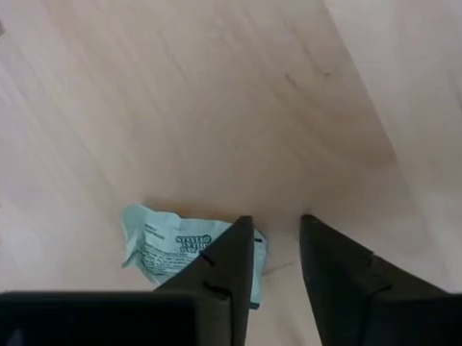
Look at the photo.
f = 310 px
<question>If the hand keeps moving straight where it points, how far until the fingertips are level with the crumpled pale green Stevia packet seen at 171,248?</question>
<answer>0.3 inches</answer>
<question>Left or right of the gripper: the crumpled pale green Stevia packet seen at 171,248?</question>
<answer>left</answer>
